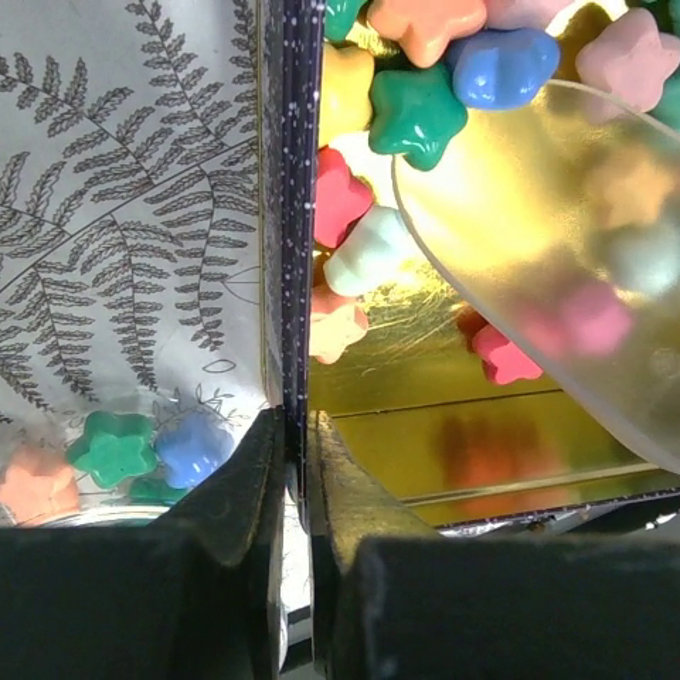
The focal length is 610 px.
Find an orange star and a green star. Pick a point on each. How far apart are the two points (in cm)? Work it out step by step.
Orange star: at (337, 318), depth ≈ 16.4 cm
Green star: at (420, 116), depth ≈ 13.3 cm
Difference in the image plane ≈ 4.6 cm
Depth difference = 16.4 - 13.3 = 3.1 cm
Distance = sqrt(difference in the image plane^2 + depth difference^2) = sqrt(4.6^2 + 3.1^2) = 5.5 cm
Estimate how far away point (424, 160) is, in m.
0.140
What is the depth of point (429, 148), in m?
0.137
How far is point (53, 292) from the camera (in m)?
0.158
